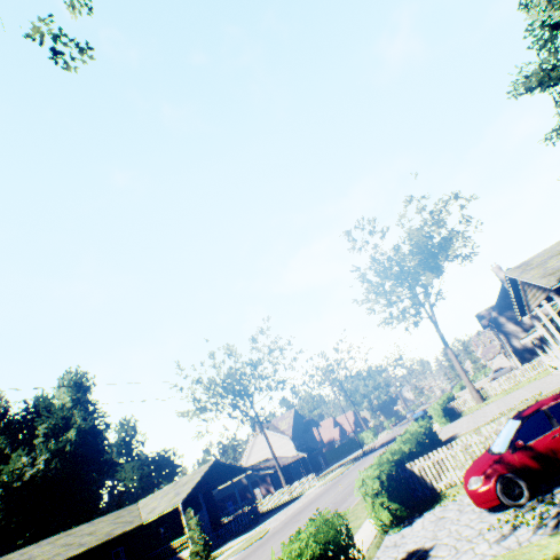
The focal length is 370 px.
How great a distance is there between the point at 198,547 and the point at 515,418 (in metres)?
25.5

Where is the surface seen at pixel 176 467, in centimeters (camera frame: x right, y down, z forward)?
(-2161, 4036, 8111)

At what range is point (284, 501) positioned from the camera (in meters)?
42.7

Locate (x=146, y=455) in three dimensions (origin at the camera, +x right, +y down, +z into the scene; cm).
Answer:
(-2712, 3616, 7839)

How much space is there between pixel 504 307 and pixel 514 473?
39282 mm

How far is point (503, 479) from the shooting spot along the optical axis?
8.55 m

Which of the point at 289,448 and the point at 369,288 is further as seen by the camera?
the point at 289,448

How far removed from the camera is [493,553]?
6.98 m

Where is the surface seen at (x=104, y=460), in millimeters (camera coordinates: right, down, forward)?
(-29638, 31087, 65861)

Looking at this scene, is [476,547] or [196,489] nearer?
[476,547]

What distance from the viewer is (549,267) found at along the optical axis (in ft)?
51.6

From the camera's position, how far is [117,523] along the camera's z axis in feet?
109

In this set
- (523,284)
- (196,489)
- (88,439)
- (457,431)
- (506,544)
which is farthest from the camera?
(88,439)

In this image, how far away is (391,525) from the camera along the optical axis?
11.4 m

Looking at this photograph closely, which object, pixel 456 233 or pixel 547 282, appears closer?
pixel 547 282

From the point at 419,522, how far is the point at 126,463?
260 ft

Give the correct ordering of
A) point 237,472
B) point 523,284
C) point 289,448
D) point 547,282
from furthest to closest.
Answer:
point 289,448
point 237,472
point 523,284
point 547,282

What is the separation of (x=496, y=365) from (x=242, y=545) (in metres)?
57.5

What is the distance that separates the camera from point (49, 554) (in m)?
28.0

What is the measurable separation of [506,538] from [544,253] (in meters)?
15.7

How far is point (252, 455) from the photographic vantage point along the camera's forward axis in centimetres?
6418

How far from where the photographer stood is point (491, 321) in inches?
1665

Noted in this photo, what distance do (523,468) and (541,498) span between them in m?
0.66
